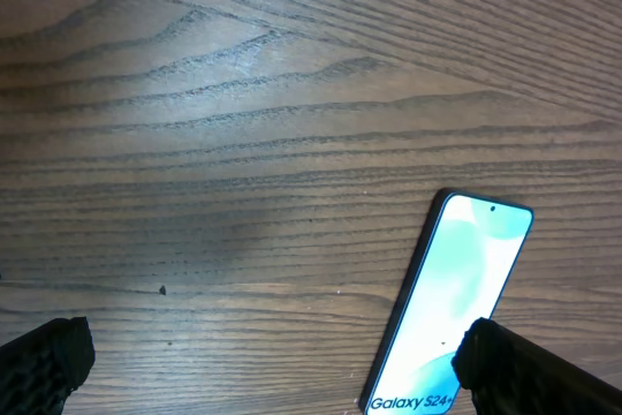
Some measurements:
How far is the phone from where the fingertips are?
Around 18 cm to the phone.
